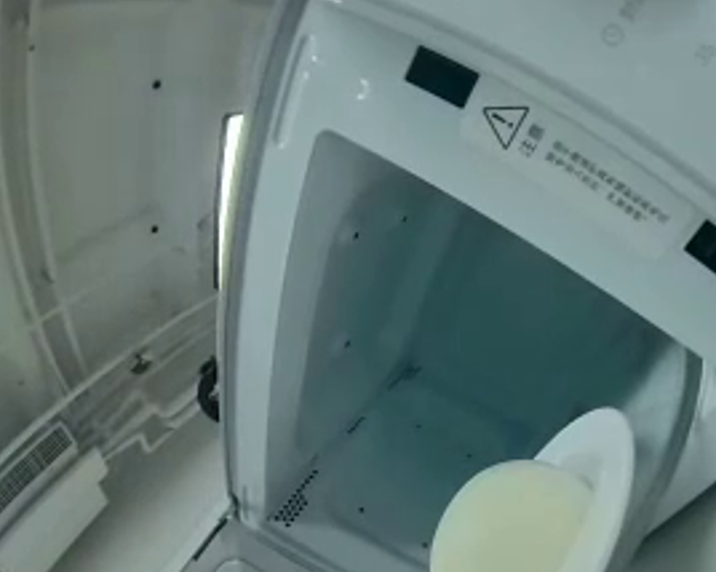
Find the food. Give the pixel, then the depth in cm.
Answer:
[506,538], 11.9 cm

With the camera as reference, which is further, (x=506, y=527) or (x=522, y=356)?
(x=522, y=356)

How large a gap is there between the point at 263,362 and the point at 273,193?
8.5 cm

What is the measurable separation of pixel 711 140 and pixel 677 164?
0.034 feet

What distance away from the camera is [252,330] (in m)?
0.210

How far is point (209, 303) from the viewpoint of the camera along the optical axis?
373.8 cm

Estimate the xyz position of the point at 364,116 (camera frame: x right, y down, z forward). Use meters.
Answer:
(0.000, -0.057, 0.143)

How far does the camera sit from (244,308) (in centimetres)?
20.7

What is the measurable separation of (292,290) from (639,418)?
173 mm

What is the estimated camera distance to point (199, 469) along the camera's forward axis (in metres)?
3.161

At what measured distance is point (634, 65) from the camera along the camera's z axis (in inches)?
2.71

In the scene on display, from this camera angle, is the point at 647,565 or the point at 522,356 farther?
the point at 522,356

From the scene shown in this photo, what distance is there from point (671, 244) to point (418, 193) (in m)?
0.228

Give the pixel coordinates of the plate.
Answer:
(599, 469)

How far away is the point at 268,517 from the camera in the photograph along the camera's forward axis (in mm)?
298

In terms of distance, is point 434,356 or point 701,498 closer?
point 701,498

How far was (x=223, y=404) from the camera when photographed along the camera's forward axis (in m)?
0.248

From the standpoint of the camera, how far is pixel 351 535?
0.296m

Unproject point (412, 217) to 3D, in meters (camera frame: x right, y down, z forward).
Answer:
(0.041, -0.055, 0.334)
